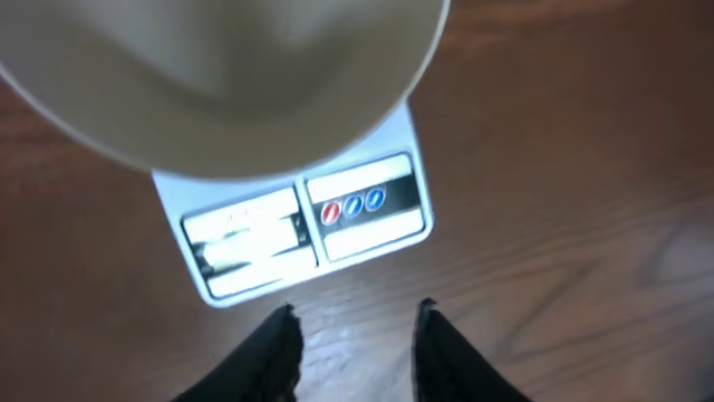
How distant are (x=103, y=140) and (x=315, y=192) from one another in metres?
0.114

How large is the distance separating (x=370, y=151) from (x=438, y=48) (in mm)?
89

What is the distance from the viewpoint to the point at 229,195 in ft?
0.679

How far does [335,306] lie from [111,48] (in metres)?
0.190

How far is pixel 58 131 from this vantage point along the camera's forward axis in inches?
8.08

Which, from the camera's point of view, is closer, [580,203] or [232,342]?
[232,342]

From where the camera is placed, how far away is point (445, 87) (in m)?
0.246

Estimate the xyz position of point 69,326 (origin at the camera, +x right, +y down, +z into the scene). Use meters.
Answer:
(-0.176, 0.076, 0.217)

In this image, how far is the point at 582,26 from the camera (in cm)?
26.0

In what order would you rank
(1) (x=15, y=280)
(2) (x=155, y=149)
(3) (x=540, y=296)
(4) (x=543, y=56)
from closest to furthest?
(2) (x=155, y=149), (1) (x=15, y=280), (4) (x=543, y=56), (3) (x=540, y=296)

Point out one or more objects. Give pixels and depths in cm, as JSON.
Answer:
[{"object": "scale", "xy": [368, 207], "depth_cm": 22.6}]

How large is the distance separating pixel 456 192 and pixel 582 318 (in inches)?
5.98

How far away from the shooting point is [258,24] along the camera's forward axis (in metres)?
0.191

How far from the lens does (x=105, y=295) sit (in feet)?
0.719

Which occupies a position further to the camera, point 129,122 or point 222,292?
point 222,292

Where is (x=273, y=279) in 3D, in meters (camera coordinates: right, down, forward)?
(-0.053, 0.048, 0.223)

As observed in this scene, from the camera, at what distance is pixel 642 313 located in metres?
0.298

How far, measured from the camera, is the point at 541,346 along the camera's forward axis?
0.927 ft
